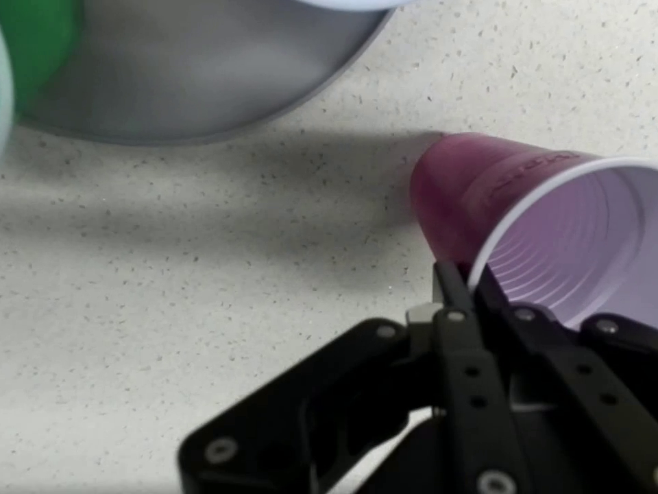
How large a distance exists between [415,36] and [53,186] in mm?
200

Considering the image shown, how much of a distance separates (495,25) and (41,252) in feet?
0.89

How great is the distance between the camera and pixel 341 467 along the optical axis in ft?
0.35

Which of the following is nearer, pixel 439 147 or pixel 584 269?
pixel 584 269

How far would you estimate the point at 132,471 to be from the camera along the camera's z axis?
391 millimetres

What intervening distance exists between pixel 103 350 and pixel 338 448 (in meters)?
0.27

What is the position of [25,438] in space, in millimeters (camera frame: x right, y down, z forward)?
(-206, 130, 363)

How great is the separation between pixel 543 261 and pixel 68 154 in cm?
23.7

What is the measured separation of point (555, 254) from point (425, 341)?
4.73 inches

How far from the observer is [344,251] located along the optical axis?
0.30 m

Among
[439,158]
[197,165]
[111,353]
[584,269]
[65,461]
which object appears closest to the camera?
[584,269]

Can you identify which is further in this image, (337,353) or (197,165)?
(197,165)

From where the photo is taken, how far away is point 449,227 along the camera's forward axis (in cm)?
18.5

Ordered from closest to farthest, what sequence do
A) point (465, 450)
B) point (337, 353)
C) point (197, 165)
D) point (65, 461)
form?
point (465, 450)
point (337, 353)
point (197, 165)
point (65, 461)

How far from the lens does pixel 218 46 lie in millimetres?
235

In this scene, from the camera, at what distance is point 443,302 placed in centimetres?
13.9

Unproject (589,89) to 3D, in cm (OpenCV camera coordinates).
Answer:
(14.2, -8.6, 26.2)

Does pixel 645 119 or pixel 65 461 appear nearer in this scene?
pixel 645 119

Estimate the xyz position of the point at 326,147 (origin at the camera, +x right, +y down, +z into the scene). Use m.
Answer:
(-0.001, -0.053, 0.270)

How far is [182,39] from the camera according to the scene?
23.3 cm

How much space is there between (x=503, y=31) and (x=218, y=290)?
0.22 m

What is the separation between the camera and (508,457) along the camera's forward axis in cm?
7.2

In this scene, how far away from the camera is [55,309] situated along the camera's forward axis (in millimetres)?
310
